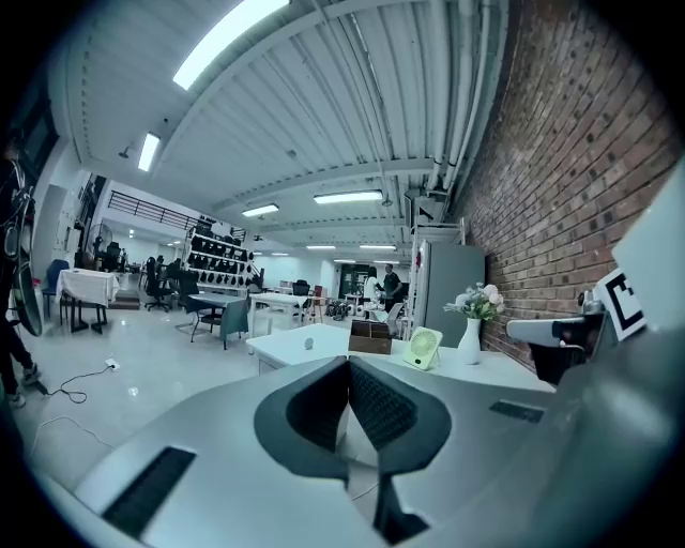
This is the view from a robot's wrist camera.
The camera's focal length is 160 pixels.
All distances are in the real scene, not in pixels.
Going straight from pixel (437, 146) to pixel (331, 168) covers 1.7 meters.
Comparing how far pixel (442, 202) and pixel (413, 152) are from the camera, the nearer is pixel (413, 152).
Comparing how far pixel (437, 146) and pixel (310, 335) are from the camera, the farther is pixel (437, 146).
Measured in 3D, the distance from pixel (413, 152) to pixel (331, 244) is 3.3 meters.
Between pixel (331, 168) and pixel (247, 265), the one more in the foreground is pixel (331, 168).
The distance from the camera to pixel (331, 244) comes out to 4.7 meters.
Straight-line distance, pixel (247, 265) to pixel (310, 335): 4.8 meters.
